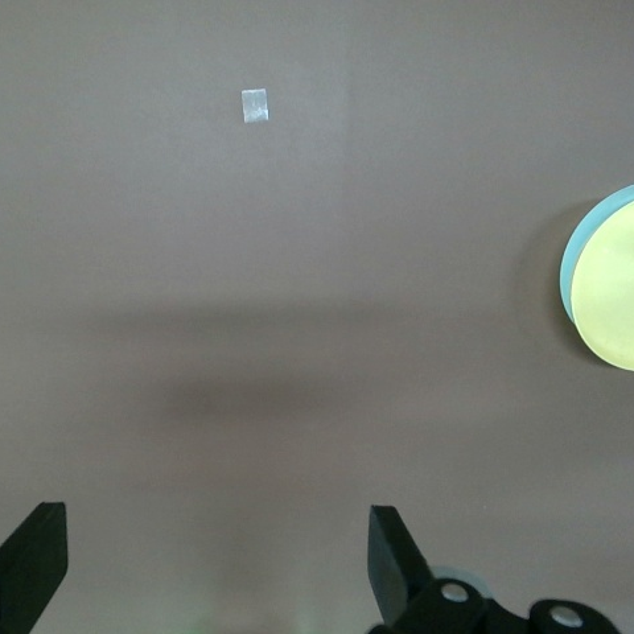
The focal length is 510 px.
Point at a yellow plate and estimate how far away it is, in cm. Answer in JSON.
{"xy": [621, 276], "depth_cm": 53.0}
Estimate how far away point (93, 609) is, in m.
0.637
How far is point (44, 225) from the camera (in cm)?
53.1
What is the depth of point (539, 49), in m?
0.490
